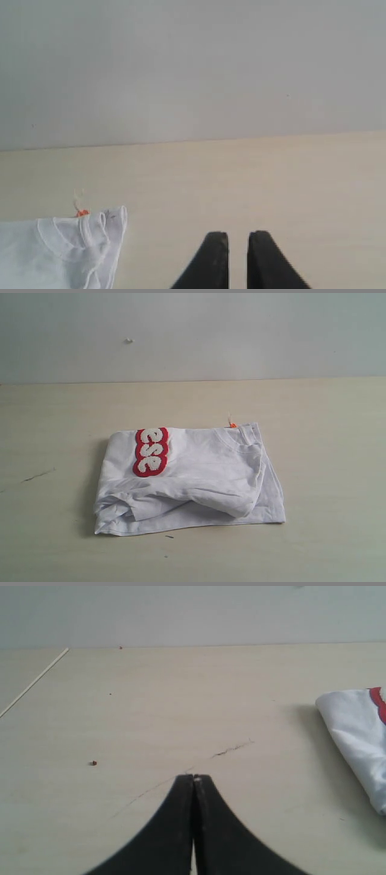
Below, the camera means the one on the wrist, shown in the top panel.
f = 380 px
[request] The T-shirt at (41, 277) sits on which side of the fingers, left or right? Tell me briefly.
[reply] Horizontally, the T-shirt at (41, 277) is offset from the gripper to the left.
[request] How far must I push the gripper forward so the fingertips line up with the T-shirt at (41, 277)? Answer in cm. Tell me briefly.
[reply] Along the tool axis, the T-shirt at (41, 277) sits beyond the tool tip by 25.0 cm.
